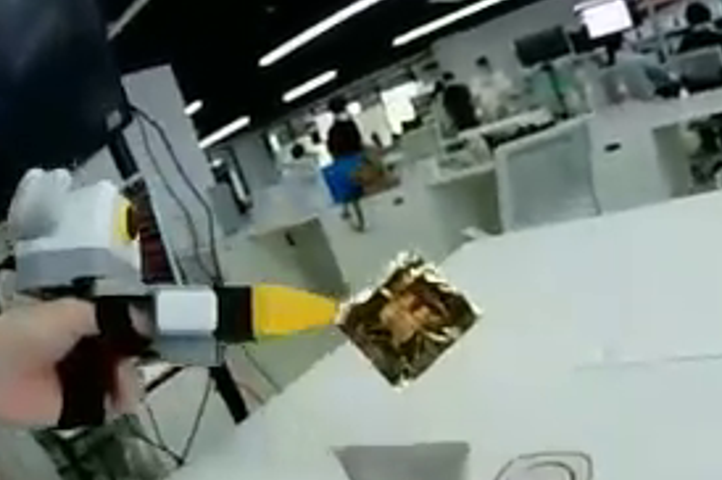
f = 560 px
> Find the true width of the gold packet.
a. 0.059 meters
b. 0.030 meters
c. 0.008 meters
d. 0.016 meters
a
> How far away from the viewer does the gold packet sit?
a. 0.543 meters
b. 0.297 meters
b
